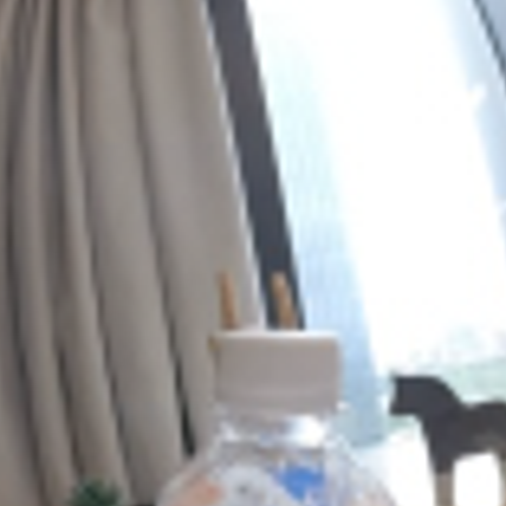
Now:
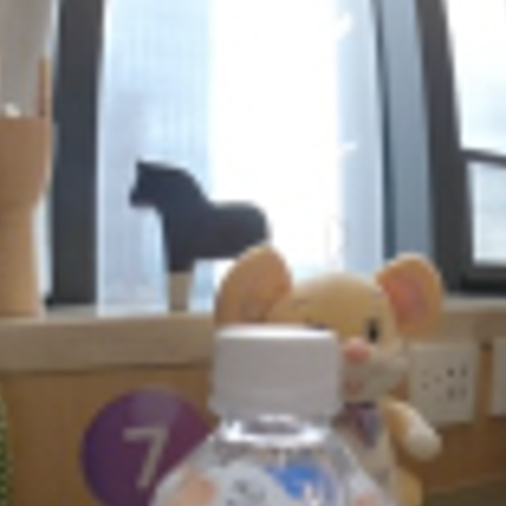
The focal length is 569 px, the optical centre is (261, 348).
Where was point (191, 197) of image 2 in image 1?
[445, 401]
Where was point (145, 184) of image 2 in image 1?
[404, 395]
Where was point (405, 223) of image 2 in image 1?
out of view
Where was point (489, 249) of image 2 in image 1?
out of view
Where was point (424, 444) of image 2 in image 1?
out of view
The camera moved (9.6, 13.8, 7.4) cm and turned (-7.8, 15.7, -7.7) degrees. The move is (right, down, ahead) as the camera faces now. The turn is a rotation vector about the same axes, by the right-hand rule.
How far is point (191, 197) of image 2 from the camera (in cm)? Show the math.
Same point in image 1: (445, 401)
Lens distortion: too large to triangulate
Estimated depth ≈ 54.3 cm
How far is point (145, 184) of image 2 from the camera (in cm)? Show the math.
Same point in image 1: (404, 395)
Lens distortion: too large to triangulate
Estimated depth ≈ 53.9 cm
